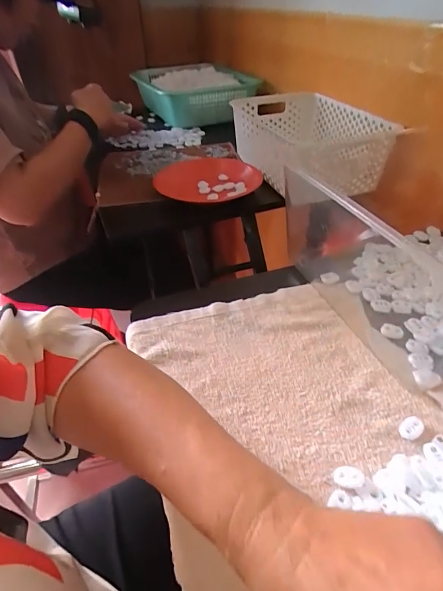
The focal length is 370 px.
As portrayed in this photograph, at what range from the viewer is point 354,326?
0.414 meters

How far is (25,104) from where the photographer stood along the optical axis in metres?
0.731

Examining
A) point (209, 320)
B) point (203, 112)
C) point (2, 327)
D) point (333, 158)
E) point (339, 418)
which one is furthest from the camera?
point (203, 112)

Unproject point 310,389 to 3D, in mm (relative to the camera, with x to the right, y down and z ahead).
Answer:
(85, 90, 354)

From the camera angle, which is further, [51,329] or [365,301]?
[365,301]

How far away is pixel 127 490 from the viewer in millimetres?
480

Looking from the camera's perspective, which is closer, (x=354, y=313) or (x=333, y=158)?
(x=354, y=313)

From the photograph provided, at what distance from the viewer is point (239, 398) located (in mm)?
347

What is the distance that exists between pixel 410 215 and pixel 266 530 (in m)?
0.573

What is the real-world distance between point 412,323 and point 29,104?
786 millimetres

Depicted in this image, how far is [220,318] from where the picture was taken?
43.1 centimetres

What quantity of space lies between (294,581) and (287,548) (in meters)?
0.013

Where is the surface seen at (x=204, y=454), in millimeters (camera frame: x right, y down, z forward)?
(-10, 94, 220)

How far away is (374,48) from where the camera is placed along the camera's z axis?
3.488 ft

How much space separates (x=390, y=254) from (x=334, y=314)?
157 mm

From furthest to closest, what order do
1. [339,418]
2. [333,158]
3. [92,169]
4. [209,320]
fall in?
[92,169], [333,158], [209,320], [339,418]

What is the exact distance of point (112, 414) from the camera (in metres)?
0.252

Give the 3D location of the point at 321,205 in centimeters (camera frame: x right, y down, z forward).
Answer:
(17.7, -15.8, 65.6)

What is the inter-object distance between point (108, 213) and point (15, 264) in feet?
1.042

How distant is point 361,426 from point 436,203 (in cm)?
41.7

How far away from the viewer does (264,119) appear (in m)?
0.856

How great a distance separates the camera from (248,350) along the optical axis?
0.393m

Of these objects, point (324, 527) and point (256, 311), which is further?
point (256, 311)
